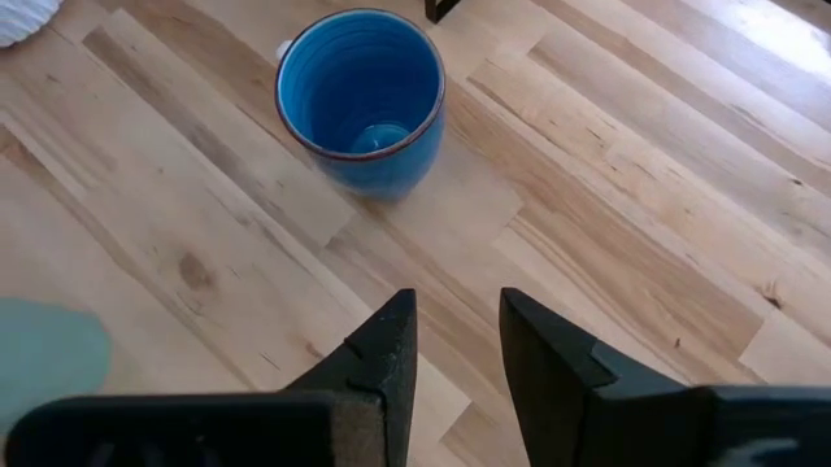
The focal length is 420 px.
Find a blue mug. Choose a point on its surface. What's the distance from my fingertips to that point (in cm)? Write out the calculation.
Where the fingertips would meet: pixel (464, 308), depth ≈ 10.9 cm
Blue mug: pixel (365, 96), depth ≈ 27.9 cm
Ahead = object depth − fingertip depth = 27.9 − 10.9 = 17.0 cm
Right of the fingertips ≈ -4.9 cm
Down from the fingertips ≈ -11.0 cm
Distance = √(ahead² + right² + down²) = √(17.0² + (-4.9)² + (-11.0)²) = 20.8 cm
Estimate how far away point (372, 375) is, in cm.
6.3
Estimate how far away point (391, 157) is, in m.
0.208
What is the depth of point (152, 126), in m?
0.328
